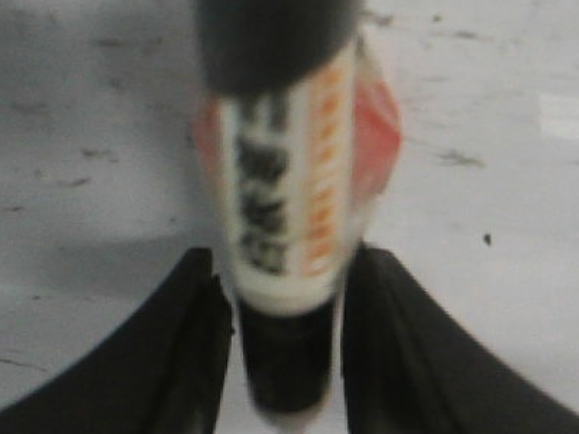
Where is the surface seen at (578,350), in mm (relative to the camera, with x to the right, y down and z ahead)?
(61, 28, 154)

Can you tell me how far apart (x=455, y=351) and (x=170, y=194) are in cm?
6.0

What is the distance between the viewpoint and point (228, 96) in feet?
0.27

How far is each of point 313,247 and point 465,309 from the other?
63 millimetres

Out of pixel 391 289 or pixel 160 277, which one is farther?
pixel 160 277

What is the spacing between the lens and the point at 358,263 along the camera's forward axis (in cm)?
10.8

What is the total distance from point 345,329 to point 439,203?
0.03 m

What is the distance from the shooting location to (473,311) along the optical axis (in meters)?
0.14

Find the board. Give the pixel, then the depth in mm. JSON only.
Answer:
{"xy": [77, 113], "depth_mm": 110}

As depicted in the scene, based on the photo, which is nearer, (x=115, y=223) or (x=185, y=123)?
(x=185, y=123)

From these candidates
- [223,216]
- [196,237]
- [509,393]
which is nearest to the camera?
[509,393]

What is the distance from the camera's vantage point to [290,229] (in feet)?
0.29

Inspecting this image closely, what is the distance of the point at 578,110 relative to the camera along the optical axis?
105 millimetres

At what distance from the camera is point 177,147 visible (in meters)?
0.11

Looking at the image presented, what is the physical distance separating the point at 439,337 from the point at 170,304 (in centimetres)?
3.4

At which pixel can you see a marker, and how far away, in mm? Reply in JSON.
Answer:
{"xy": [283, 113], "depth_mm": 80}

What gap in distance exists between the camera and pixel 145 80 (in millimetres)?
104

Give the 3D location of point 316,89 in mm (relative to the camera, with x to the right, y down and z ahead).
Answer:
(3, -15, 79)

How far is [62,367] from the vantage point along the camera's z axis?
0.17m
